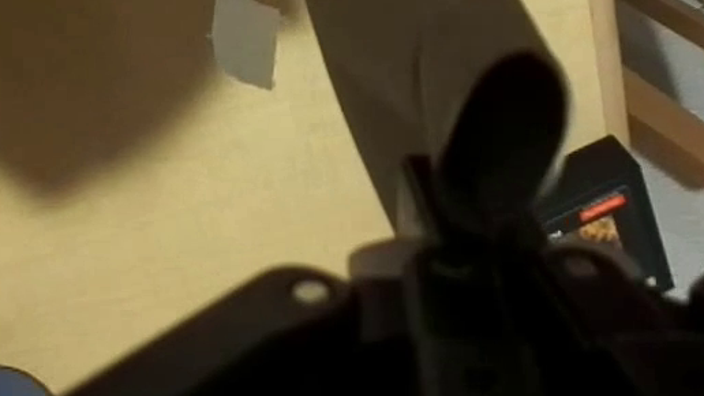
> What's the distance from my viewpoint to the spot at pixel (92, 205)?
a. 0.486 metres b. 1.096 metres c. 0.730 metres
c
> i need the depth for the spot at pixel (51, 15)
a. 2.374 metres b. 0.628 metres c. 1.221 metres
b
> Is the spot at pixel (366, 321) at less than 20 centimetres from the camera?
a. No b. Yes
b
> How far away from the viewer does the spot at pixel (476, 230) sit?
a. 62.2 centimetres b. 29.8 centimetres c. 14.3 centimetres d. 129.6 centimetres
c
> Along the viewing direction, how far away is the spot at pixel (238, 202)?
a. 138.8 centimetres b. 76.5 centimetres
b
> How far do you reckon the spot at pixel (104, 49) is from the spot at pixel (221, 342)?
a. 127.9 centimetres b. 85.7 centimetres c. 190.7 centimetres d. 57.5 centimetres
d
